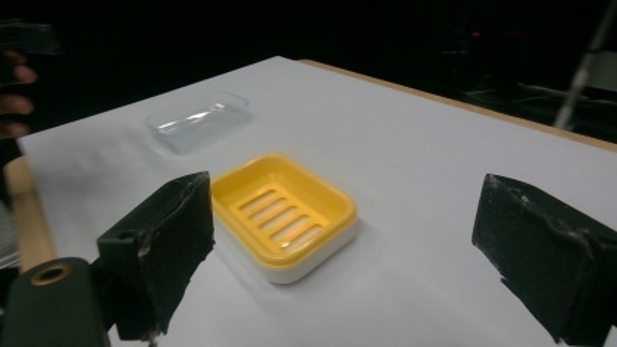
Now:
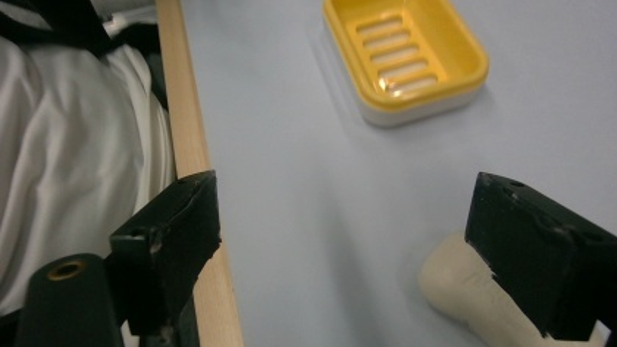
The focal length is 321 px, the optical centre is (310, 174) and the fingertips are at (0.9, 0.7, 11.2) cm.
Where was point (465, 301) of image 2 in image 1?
out of view
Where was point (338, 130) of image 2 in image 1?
[250, 304]
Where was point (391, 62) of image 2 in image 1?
[278, 225]
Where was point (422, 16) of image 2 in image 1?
[290, 184]
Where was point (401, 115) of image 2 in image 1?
[304, 265]
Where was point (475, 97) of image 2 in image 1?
[356, 230]
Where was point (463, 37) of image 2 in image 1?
[326, 188]
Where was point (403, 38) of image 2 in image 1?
[281, 204]
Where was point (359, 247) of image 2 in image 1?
out of view
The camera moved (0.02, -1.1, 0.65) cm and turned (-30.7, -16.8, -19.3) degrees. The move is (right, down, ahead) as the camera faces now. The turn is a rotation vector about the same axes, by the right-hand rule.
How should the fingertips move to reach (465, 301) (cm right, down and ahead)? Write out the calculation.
In image 1: out of view, so can't triangulate
Estimated depth: about 16.8 cm
Right of the camera = (x - centre x) * depth / focal length = (465 - 310) * 16.8 / 321 = 8.1 cm
Down from the camera = (y - centre y) * depth / focal length = (301 - 174) * 16.8 / 321 = 6.6 cm
From the fingertips = (right, down, depth) - fingertips = (8.1, 6.6, 16.8) - (0.9, 0.7, 11.2) = (7.2, 5.9, 5.6) cm
Between the fingers? no
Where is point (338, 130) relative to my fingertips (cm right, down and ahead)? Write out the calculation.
In image 1: (250, 304)
Lens distortion: small, but the shift is too small to rely on once the turn is undone
Estimated depth: about 25.1 cm
Right of the camera = (x - centre x) * depth / focal length = (338 - 310) * 25.1 / 321 = 2.2 cm
Down from the camera = (y - centre y) * depth / focal length = (130 - 174) * 25.1 / 321 = -3.4 cm
From the fingertips = (right, down, depth) - fingertips = (2.2, -3.4, 25.1) - (0.9, 0.7, 11.2) = (1.3, -4.1, 13.9) cm
Between the fingers? no
